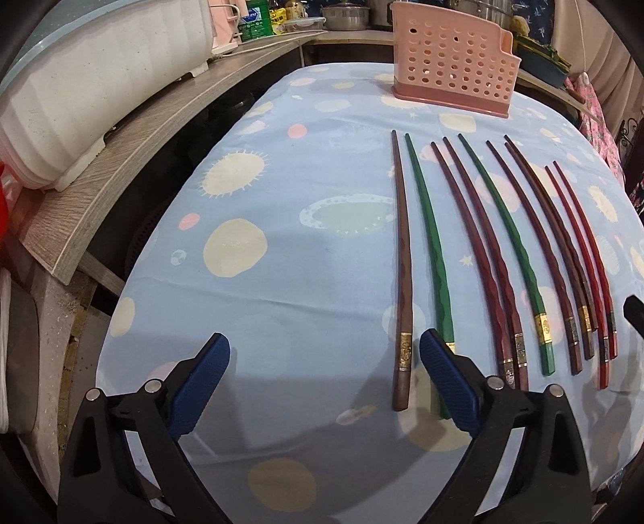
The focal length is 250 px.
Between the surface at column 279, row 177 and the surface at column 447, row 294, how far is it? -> Roughly 6.1 in.
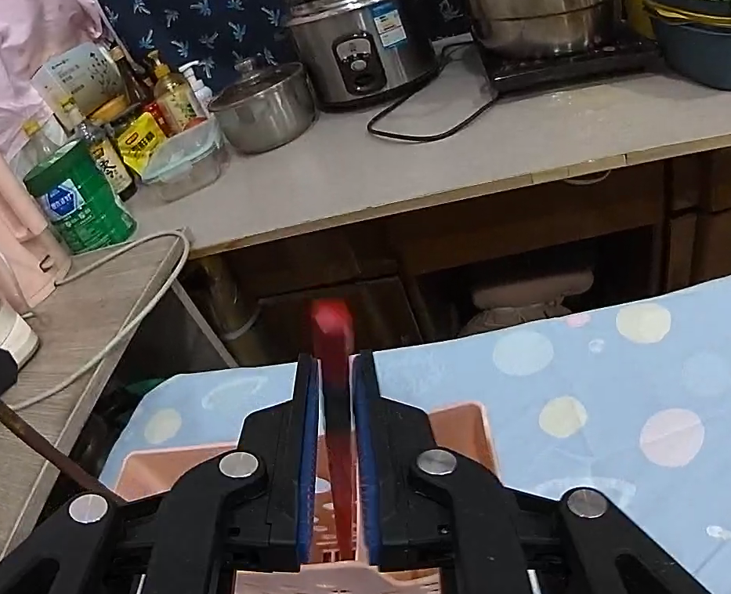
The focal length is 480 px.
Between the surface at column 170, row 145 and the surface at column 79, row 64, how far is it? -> Roughly 15.6 in.
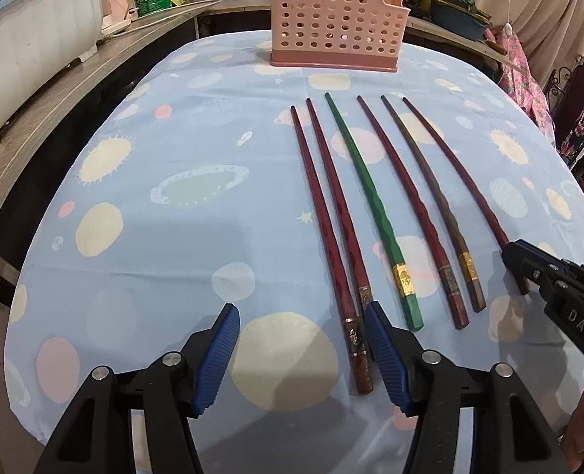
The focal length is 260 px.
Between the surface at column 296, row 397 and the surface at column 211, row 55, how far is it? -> Roughly 17.7 in.
